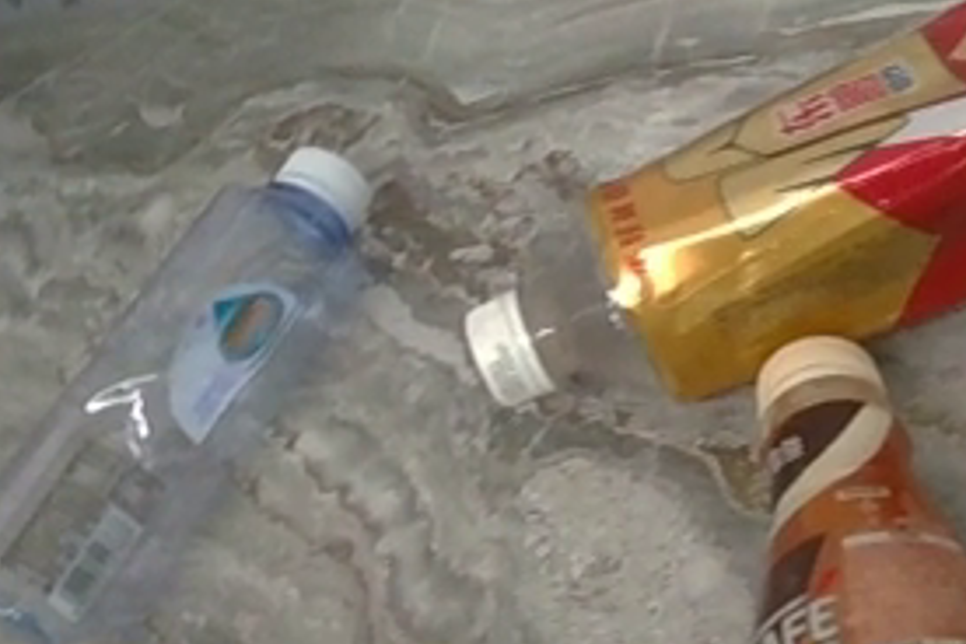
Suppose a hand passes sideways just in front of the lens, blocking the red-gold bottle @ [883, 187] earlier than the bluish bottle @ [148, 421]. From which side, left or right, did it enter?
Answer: Right
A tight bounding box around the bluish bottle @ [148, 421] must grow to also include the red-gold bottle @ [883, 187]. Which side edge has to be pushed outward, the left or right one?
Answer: Right
